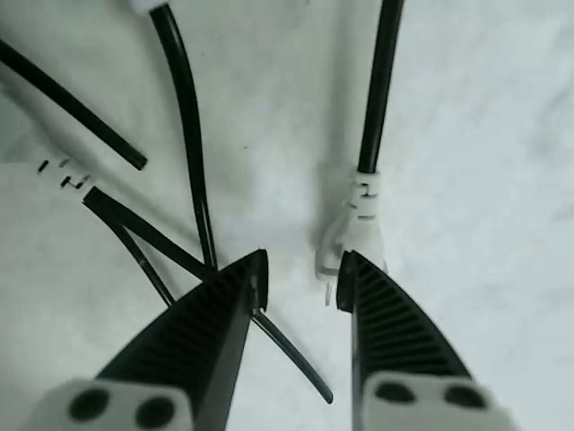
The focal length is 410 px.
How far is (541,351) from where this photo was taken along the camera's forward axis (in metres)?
0.159

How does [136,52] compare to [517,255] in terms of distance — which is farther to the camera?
[517,255]

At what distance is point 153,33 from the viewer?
0.112m

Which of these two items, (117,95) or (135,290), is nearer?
(117,95)

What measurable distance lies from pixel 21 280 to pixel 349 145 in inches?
5.14

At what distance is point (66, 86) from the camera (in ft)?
0.392

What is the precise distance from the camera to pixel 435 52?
11.2 centimetres

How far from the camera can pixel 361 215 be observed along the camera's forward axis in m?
0.131

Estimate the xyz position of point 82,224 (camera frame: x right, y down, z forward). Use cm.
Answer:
(-6.9, 0.5, 14.1)

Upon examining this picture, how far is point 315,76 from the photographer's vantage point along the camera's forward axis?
0.379 feet

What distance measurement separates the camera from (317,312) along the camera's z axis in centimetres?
15.5

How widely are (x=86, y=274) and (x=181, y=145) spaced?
0.214 ft

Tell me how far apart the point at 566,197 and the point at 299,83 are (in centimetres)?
9.3

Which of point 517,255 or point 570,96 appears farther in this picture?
point 517,255

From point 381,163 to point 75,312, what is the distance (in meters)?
0.128

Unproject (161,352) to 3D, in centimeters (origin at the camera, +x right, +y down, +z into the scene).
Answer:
(-2.6, 3.0, 8.7)

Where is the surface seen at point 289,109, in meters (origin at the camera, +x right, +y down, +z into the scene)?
(0.002, -0.029, 0.120)

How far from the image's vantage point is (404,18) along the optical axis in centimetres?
10.8

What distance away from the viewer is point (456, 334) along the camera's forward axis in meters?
0.157

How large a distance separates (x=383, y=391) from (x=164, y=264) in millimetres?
97
